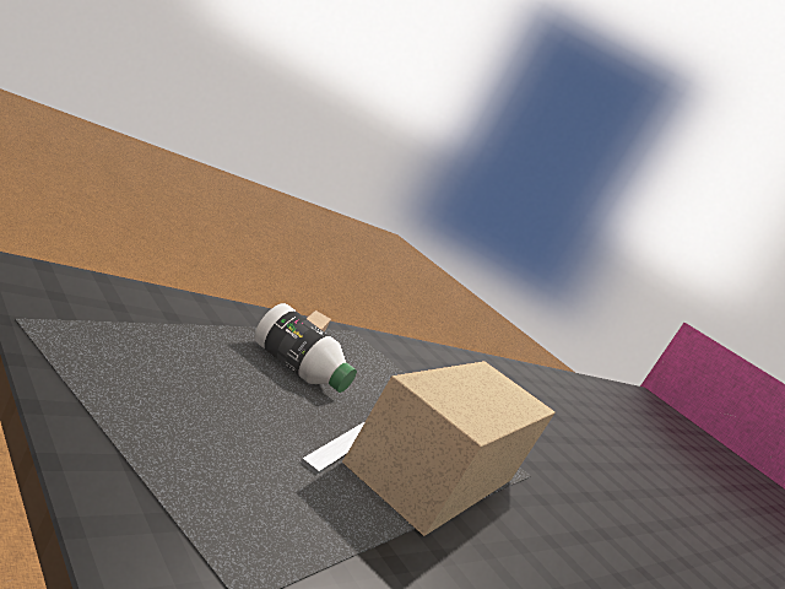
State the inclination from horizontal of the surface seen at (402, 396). 90 deg
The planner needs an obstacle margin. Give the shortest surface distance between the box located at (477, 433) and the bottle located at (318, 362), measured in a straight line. 2.9 in
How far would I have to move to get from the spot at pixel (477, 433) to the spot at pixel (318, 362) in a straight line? 8.1 in
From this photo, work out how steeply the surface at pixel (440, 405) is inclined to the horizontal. 1 deg
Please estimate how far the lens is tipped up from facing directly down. 76 deg
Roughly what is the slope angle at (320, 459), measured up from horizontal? 1 deg
